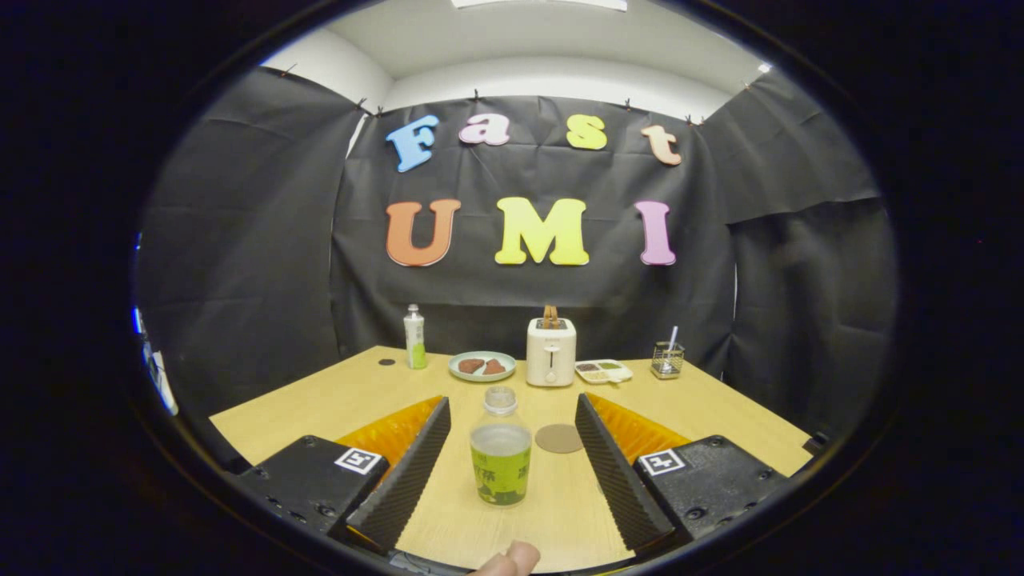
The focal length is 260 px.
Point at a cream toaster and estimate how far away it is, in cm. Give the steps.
Location: (549, 341)
Edge pixels: (526, 352), (575, 352)
Apparent size = 575 − 526 = 49 px
Real size ≈ 11.5 cm
Depth = focal length × real size / apparent size = 260 × 11.5 / 49 = 61.0 cm
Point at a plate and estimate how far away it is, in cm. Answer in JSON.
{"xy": [482, 354], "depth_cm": 77.6}
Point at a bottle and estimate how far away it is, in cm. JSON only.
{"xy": [506, 450], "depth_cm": 17.2}
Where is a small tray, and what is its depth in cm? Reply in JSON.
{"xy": [598, 370], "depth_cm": 66.2}
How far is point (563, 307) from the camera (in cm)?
88.3
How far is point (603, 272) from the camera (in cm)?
88.8
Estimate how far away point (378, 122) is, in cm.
87.9
